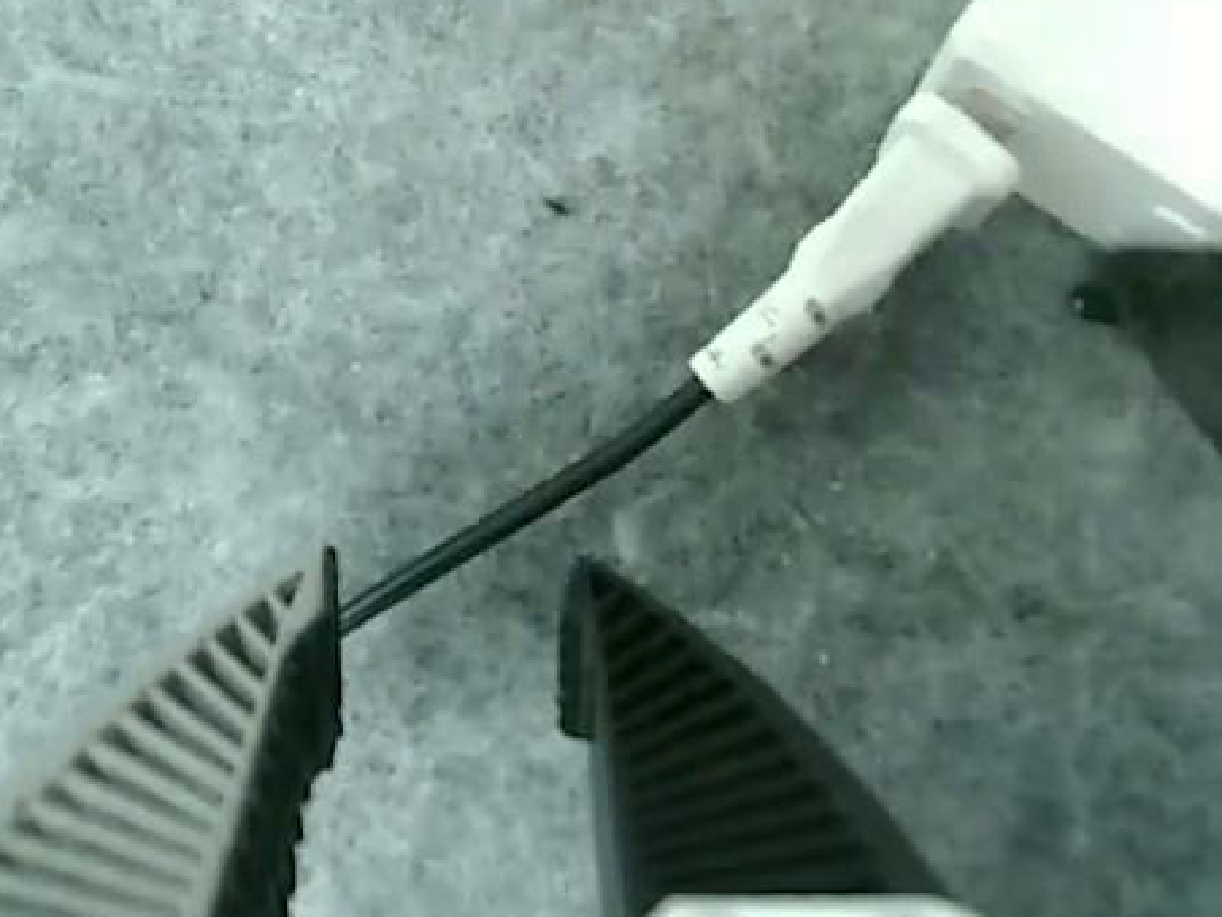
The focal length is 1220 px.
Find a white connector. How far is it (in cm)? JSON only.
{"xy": [939, 177], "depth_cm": 12.7}
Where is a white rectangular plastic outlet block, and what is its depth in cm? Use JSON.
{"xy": [1161, 96], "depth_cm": 12.1}
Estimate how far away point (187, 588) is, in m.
0.155
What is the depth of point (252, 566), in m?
0.154
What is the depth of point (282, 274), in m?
0.157
